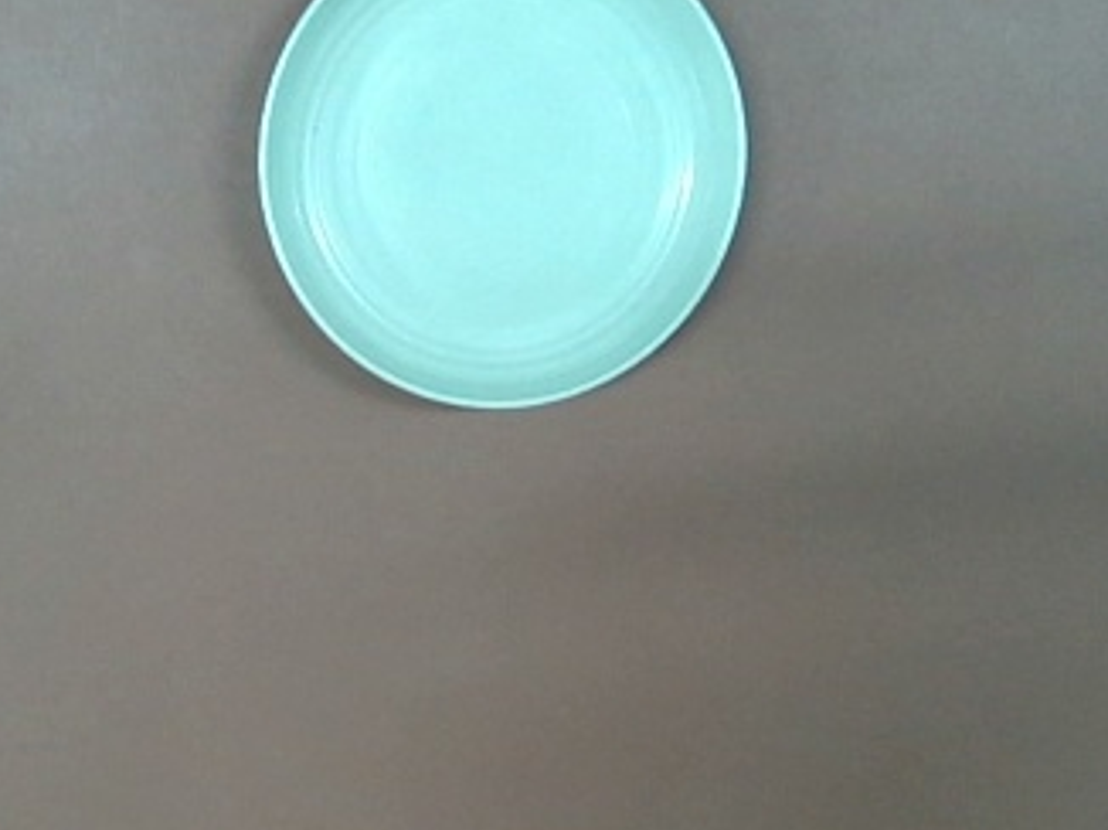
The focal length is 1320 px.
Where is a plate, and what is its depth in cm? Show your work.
Location: (504, 151)
Edges: (260, 156), (749, 156)
Apparent size = 749 − 260 = 489 px
Real size ≈ 19.9 cm
Distance = focal length × real size ÷ apparent size = 1320 × 19.9 ÷ 489 = 53.7 cm
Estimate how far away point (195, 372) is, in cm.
58.4
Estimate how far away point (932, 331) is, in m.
0.580
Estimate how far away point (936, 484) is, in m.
0.600
